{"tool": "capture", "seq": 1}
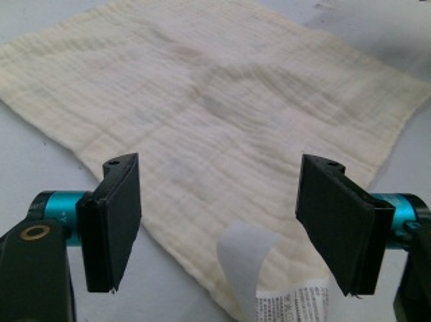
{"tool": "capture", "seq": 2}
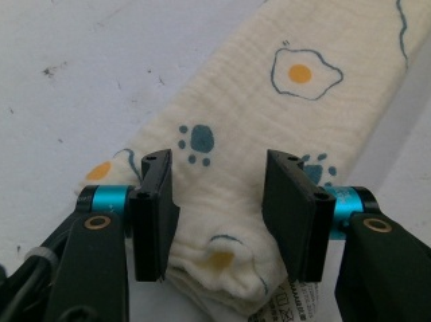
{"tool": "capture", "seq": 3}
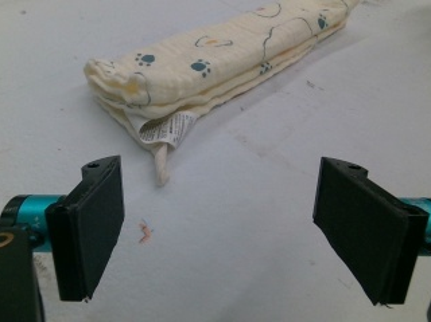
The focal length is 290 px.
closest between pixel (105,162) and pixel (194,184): Pixel (105,162).
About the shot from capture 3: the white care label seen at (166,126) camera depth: 0.18m.
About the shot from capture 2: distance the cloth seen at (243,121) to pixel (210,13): 0.09m.
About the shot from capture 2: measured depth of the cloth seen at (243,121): 0.12m.
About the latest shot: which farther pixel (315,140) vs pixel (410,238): Pixel (315,140).
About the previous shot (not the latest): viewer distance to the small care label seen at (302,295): 0.08m.
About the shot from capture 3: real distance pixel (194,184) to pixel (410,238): 0.12m.
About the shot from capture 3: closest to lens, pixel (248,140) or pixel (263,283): Pixel (263,283).
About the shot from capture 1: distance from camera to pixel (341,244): 0.08m.
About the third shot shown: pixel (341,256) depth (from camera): 0.09m.
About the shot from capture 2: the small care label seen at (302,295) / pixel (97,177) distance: 0.07m.
